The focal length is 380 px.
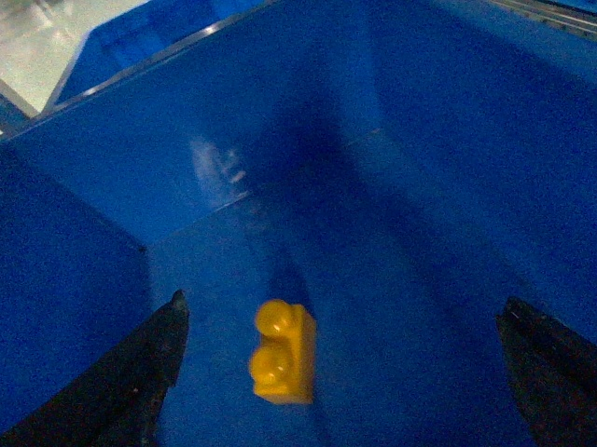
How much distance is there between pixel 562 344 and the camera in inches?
3.11

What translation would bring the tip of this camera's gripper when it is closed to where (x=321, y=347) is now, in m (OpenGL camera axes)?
(0.004, -0.070, -0.198)

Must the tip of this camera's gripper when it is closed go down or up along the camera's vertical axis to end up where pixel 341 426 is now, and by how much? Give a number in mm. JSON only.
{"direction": "down", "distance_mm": 114}

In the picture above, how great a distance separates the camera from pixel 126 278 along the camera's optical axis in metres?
0.374

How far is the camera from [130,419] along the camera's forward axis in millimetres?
77

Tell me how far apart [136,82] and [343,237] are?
0.735ft

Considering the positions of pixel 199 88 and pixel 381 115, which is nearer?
pixel 199 88

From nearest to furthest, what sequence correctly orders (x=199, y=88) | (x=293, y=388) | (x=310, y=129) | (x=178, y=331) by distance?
(x=178, y=331)
(x=293, y=388)
(x=199, y=88)
(x=310, y=129)

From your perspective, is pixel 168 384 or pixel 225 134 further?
pixel 225 134

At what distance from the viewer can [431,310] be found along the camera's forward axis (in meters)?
0.288

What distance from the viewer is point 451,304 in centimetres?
28.6

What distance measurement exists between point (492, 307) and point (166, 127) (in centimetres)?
31.4

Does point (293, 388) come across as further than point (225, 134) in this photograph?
No

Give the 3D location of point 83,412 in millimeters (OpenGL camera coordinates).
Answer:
(-39, -31, -65)

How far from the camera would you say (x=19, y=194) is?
0.992 feet

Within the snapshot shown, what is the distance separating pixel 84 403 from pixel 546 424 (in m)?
0.096

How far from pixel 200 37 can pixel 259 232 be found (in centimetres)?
18.5

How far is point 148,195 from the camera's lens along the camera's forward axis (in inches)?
15.09

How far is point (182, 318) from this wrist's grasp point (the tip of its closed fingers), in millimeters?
47

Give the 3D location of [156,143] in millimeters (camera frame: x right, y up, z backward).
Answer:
(-140, 83, -351)

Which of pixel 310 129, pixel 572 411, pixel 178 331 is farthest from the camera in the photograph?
pixel 310 129

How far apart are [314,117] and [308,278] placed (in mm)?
167

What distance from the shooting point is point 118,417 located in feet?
0.238

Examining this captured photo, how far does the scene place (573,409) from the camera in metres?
0.077

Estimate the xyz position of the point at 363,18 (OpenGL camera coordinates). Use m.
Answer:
(0.051, 0.189, -0.327)

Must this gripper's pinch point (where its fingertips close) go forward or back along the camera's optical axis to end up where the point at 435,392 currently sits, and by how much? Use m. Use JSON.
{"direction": "forward", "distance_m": 0.156}

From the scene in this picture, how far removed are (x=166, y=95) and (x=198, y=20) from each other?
0.455 m
